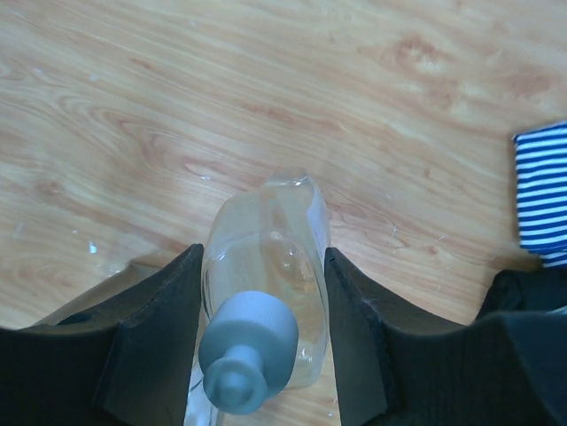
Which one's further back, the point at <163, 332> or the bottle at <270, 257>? the bottle at <270, 257>
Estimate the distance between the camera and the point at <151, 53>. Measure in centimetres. 36.9 cm
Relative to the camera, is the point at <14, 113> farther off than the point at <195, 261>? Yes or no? yes
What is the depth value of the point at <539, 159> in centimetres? 33.2 cm
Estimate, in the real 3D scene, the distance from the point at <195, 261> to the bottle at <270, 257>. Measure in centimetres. 2.8 cm
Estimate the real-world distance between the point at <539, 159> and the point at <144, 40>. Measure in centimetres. 42.2 cm
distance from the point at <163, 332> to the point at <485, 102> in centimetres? 37.8 cm
